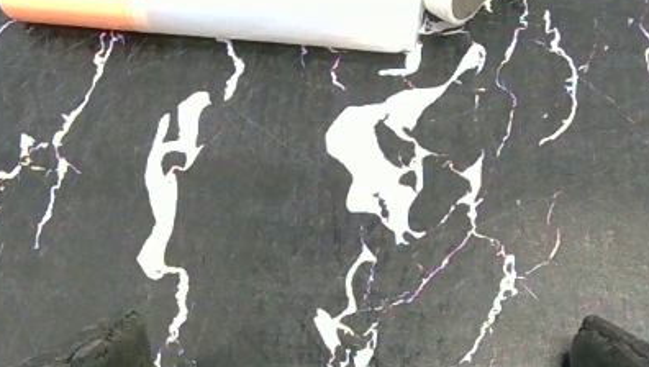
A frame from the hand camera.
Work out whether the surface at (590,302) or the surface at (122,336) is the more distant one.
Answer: The surface at (590,302)
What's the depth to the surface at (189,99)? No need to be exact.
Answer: 19 cm
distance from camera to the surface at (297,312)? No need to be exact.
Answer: 16 cm
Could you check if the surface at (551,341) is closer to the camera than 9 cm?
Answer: No
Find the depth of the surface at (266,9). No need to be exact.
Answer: 19 cm
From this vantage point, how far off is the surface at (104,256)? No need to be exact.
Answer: 18 cm
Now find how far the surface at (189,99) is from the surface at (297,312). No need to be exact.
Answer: 7 cm
